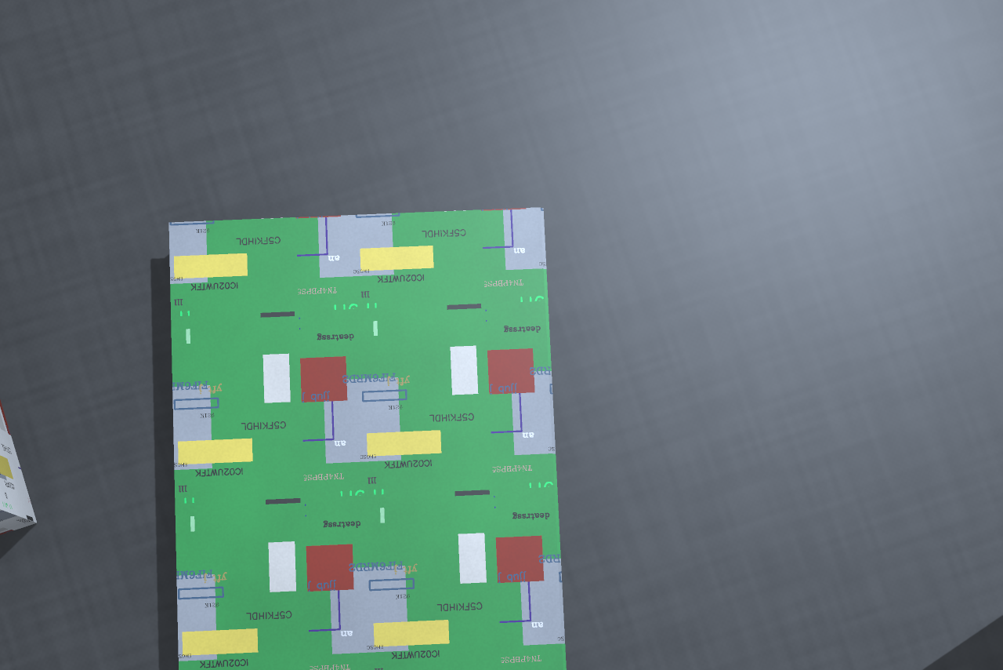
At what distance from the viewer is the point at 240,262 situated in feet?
2.26

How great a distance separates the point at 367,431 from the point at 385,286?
4.6cm

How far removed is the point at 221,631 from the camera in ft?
2.20

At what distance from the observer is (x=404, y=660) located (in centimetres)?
67.0

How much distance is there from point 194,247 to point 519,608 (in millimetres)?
154

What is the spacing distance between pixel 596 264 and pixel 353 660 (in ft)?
0.50

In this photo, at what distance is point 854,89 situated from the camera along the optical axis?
2.378 ft

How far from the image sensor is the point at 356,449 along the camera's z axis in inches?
26.77

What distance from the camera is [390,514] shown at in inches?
26.65

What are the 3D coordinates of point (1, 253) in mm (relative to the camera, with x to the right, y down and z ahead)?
(-165, -27, 711)

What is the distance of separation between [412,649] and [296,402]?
8.6 centimetres

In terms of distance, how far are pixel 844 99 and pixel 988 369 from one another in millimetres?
102

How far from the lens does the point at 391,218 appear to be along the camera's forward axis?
692mm

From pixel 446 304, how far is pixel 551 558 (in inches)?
3.43

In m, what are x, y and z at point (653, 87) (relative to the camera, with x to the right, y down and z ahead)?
(0.051, -0.083, 0.724)

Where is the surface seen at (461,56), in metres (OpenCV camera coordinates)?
(-0.013, -0.093, 0.724)

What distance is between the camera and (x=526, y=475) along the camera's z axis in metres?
0.68

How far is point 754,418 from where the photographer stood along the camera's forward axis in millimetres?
707
